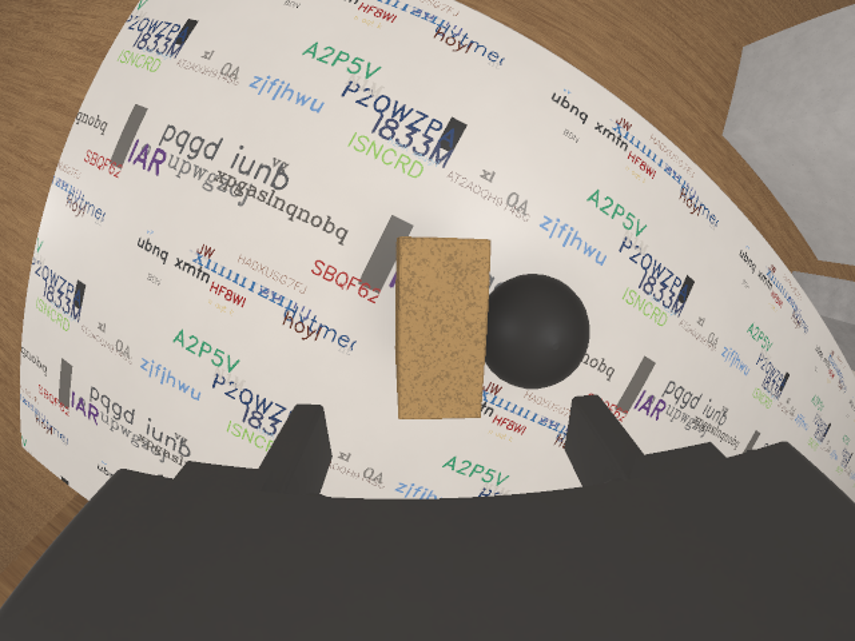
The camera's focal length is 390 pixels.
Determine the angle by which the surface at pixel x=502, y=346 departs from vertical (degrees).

41

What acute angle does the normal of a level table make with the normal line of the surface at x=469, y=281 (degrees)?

0

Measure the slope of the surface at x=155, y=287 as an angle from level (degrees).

0

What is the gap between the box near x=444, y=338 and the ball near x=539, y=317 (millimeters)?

13

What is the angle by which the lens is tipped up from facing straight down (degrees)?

13

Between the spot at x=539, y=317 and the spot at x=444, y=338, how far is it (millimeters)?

67

